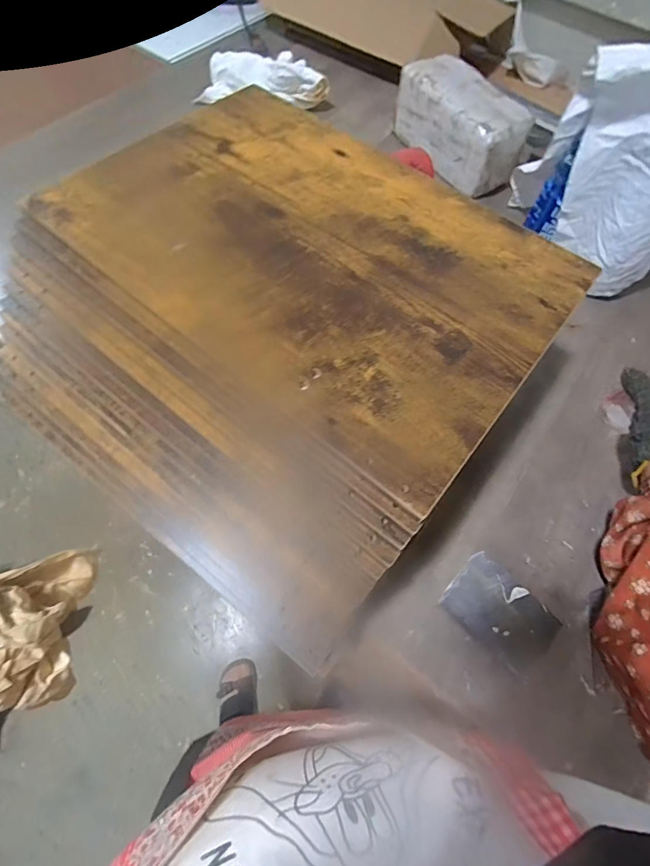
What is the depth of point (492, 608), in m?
0.390
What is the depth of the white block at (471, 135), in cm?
68.6
